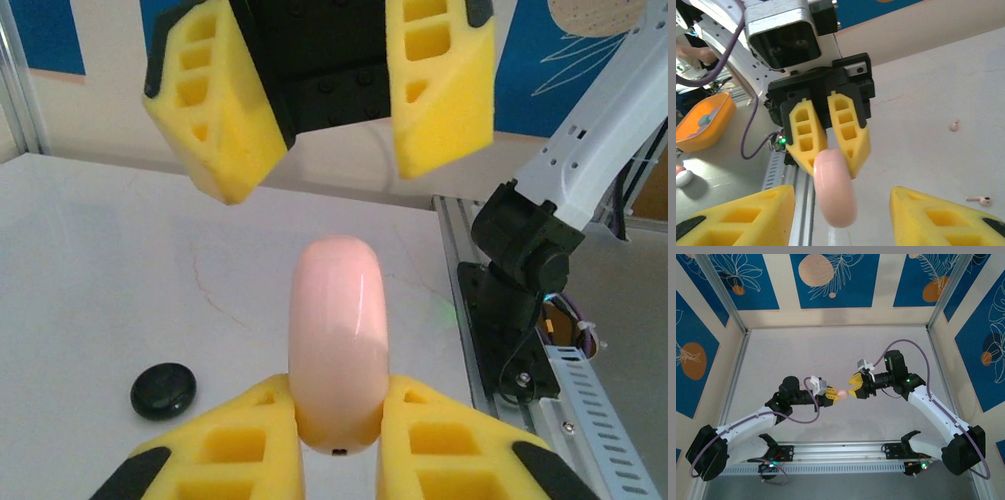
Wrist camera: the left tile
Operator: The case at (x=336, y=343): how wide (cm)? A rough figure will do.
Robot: 2 centimetres
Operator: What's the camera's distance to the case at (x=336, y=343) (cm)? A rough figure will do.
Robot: 7 centimetres
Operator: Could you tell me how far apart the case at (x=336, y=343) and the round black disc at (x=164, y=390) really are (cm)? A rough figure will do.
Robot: 30 centimetres
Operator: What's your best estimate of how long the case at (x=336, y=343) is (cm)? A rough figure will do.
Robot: 4 centimetres
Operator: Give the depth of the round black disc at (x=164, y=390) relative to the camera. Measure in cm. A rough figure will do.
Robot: 32 centimetres
